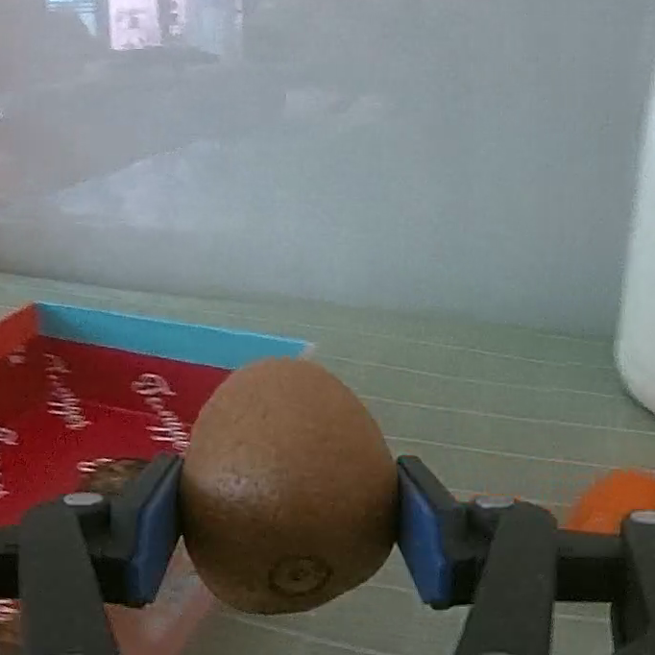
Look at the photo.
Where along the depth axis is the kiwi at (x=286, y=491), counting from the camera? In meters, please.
0.113

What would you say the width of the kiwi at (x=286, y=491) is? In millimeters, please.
37

